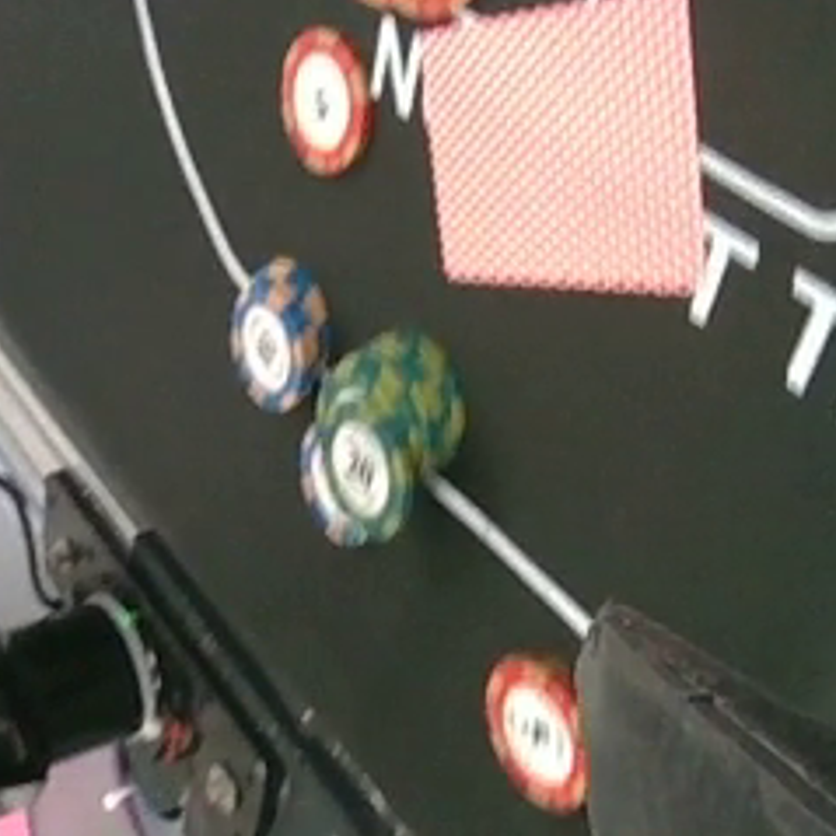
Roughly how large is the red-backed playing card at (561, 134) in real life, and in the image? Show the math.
Actual size ~ 6.4 cm
Edges: (553, 8), (572, 287)
Apparent size = sqrt((572 - 553)**2 + (287 - 8)**2) = 280 px
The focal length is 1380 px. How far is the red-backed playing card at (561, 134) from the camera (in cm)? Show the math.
Distance = focal length * actual size / apparent size = 1380 * 6.4 / 280 = 31.5 cm
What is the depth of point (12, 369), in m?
0.679
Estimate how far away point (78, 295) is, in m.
0.585
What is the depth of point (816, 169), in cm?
26.1
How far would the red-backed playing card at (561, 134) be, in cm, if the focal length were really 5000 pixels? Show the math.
Distance = focal length * actual size / apparent size = 5000 * 6.4 / 280 = 114.3 cm
